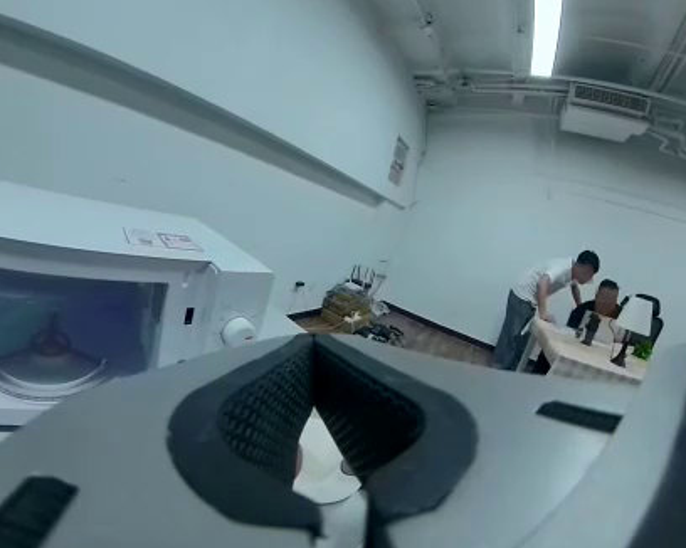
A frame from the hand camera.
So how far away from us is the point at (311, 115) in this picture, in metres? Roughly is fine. 1.47 m
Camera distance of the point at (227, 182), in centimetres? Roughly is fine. 134 cm
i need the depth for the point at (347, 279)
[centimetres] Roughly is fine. 299 cm
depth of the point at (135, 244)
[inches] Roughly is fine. 9 in
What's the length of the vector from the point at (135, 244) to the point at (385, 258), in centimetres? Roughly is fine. 343 cm
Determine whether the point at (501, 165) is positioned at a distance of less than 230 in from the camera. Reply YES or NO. YES
